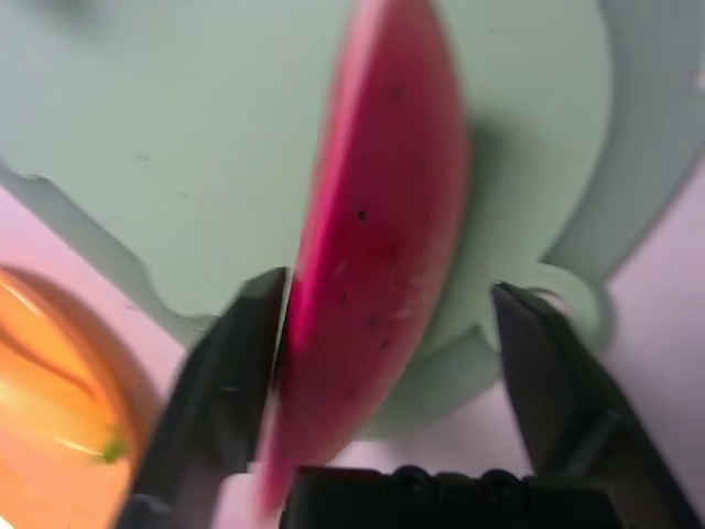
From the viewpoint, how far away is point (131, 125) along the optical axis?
0.18 meters

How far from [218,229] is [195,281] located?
0.091 ft

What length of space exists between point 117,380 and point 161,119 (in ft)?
0.41

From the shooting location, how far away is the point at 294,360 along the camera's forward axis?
0.09 meters

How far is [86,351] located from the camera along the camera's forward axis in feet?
0.64

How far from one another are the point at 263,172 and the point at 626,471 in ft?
0.44

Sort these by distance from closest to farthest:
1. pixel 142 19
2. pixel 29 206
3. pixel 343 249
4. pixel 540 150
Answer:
1. pixel 343 249
2. pixel 540 150
3. pixel 142 19
4. pixel 29 206

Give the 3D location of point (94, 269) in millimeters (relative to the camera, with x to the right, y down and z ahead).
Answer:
(-123, 2, 207)

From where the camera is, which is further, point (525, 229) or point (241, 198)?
point (241, 198)

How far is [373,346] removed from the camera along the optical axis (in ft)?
0.32

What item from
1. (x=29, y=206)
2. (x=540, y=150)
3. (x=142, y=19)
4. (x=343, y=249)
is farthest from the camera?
(x=29, y=206)

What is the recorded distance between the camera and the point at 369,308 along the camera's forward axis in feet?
0.31

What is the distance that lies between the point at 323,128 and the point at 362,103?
0.07 meters

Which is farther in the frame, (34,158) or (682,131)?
(34,158)

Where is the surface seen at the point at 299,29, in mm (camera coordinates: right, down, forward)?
(-17, -76, 139)

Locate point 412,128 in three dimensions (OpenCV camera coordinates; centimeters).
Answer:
(1.2, -2.7, 8.5)

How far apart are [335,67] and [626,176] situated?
0.09m

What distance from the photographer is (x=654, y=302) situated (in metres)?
0.12

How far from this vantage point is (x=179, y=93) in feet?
0.54

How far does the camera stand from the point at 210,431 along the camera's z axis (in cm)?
7.7

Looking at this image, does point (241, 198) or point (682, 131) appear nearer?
point (682, 131)

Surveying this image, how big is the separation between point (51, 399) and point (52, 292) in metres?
0.05

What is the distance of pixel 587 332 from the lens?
0.13 m
